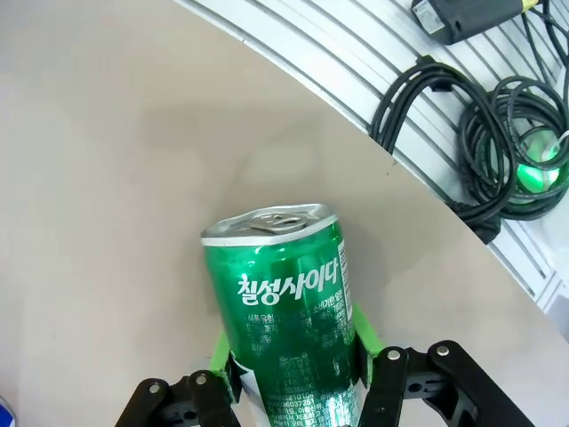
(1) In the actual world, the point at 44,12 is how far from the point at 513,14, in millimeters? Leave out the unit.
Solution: 380
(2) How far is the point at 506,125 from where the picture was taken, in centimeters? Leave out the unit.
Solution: 24.2
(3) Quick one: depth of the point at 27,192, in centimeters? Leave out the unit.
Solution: 11.0
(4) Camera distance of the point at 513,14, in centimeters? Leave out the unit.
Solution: 21.2
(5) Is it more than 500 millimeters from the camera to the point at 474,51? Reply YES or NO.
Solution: NO.
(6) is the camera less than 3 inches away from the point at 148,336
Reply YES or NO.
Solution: NO.
